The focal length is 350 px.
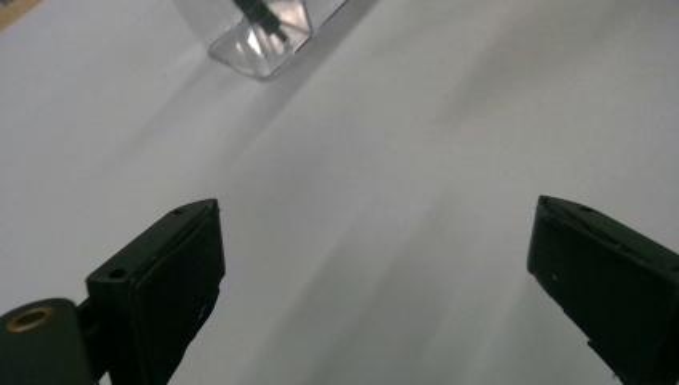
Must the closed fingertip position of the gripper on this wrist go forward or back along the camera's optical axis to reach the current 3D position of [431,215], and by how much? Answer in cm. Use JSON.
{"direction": "forward", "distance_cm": 3.2}

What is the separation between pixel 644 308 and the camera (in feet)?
0.202

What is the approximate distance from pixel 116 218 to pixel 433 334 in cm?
15.9

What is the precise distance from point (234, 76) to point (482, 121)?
14.2 cm

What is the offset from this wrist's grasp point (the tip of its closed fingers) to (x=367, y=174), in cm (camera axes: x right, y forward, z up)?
(0.3, 4.7, 1.6)

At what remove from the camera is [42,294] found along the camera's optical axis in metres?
0.161

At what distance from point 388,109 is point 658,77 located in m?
0.122

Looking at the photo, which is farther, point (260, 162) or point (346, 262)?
point (260, 162)

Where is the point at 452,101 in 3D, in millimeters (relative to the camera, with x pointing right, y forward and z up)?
(55, 171, 45)

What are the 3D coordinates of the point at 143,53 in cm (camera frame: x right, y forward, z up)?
(-13.3, 23.3, 9.4)

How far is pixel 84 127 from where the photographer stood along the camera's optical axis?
20.9 centimetres

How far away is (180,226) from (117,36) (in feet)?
0.807

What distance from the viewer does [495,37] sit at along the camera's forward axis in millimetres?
185

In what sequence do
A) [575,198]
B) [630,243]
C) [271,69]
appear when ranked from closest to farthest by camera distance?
[630,243]
[575,198]
[271,69]

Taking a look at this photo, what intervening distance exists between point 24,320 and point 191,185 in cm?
12.4

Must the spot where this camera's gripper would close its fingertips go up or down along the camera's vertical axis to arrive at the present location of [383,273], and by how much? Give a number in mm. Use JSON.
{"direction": "down", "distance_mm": 25}

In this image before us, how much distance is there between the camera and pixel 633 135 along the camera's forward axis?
14.7cm

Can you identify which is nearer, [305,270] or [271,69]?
[305,270]

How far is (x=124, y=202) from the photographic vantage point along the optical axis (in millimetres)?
177

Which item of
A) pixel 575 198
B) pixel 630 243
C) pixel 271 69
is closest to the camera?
pixel 630 243

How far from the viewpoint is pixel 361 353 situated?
12.6 cm

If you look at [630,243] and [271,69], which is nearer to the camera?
[630,243]

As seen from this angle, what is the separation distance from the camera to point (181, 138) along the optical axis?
19.1 cm

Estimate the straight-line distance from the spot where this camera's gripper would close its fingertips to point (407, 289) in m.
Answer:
0.040

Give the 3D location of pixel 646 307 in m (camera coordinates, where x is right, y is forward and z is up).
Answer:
(0.054, 0.061, -0.020)

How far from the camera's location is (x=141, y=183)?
7.14 inches

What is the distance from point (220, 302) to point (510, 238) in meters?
0.120
